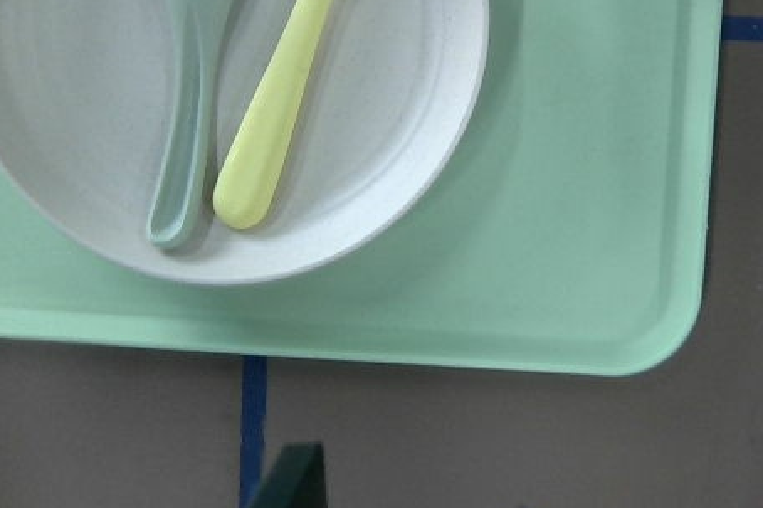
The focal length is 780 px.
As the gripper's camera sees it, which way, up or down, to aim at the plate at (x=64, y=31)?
The answer is up.
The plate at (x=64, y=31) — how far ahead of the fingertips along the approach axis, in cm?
Around 15.5 centimeters forward.
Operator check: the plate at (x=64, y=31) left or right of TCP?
Left for the plate at (x=64, y=31).
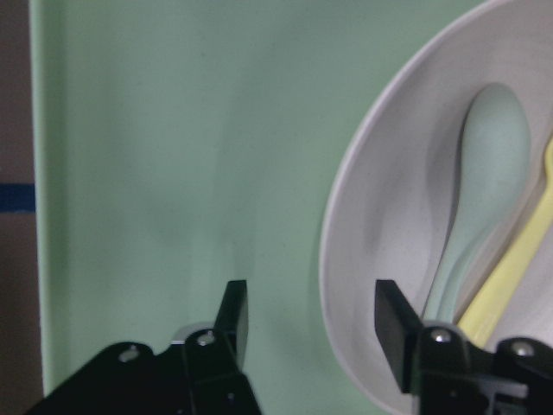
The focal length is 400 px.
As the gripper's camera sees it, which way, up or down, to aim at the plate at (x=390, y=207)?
The answer is up.
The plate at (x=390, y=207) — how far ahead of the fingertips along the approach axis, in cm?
Around 2.9 centimeters forward.
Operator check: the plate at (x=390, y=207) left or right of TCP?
Right for the plate at (x=390, y=207).
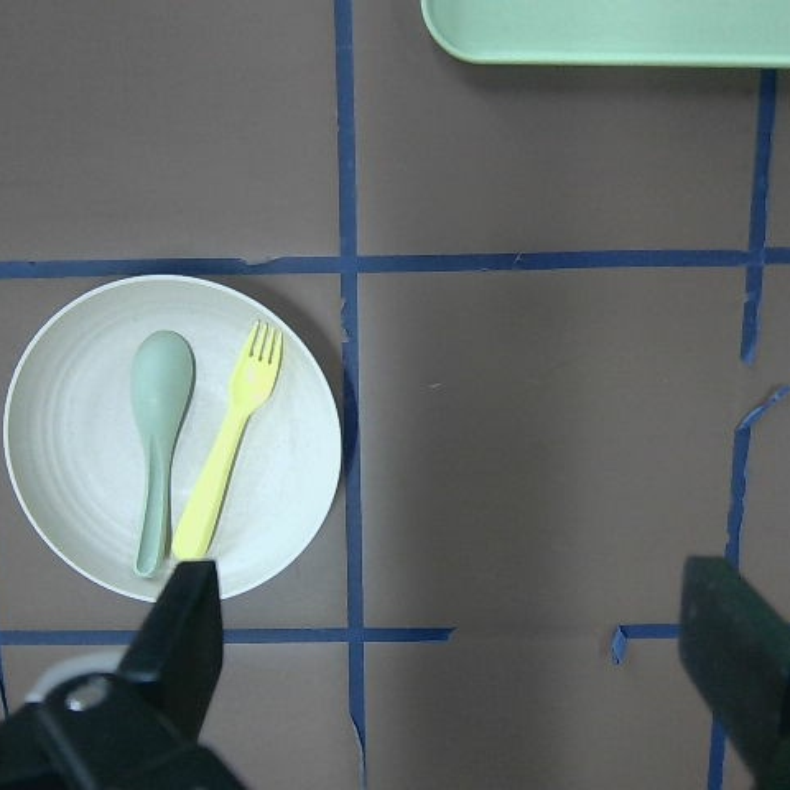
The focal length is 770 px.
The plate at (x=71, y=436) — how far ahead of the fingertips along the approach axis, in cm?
Around 30.2 centimeters forward.
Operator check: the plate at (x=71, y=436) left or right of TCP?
Left for the plate at (x=71, y=436).
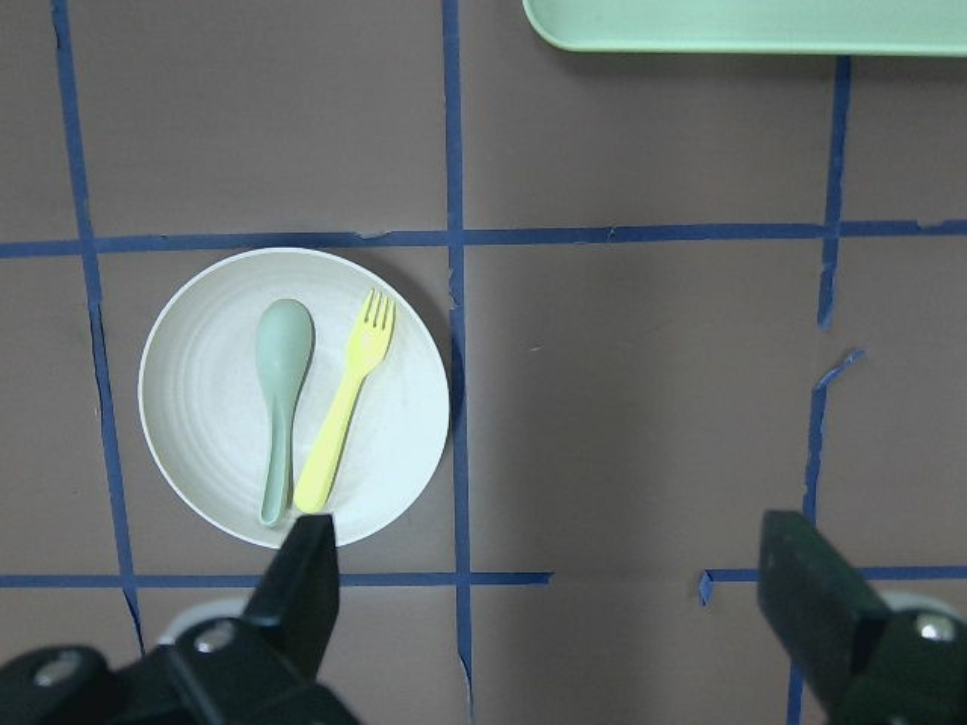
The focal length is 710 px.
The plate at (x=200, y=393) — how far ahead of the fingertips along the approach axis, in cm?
Around 30.0 centimeters forward.
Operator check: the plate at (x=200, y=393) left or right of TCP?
Left for the plate at (x=200, y=393).
